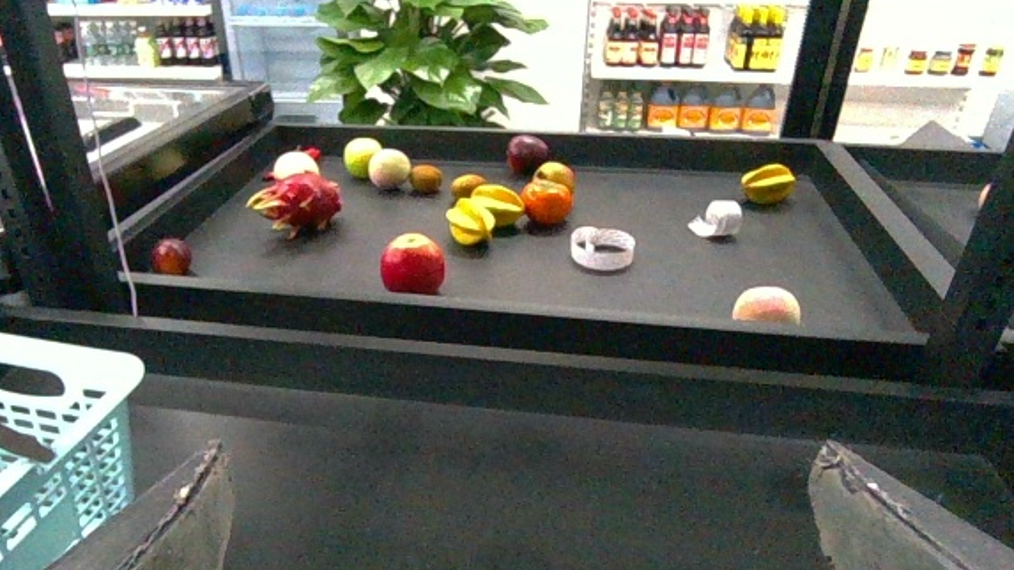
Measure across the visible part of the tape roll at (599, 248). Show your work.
Real size ≈ 9.5 cm
Edge pixels: (572, 248), (634, 248)
Apparent size = 634 − 572 = 62 px
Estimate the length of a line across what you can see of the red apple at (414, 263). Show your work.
Real size ≈ 9.0 cm
Edge pixels: (381, 263), (445, 263)
Apparent size = 445 − 381 = 64 px
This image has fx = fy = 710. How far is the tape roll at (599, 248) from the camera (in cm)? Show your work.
Distance = focal length × real size ÷ apparent size = 710 × 9.5 ÷ 62 = 108.8 cm
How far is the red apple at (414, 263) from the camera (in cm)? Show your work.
Distance = focal length × real size ÷ apparent size = 710 × 9.0 ÷ 64 = 99.8 cm
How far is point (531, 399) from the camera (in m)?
0.784
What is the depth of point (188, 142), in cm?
131.5
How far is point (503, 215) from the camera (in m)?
1.196
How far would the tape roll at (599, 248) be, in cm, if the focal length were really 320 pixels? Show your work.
Distance = focal length × real size ÷ apparent size = 320 × 9.5 ÷ 62 = 49.0 cm
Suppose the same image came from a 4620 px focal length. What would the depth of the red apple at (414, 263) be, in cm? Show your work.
Distance = focal length × real size ÷ apparent size = 4620 × 9.0 ÷ 64 = 649.7 cm
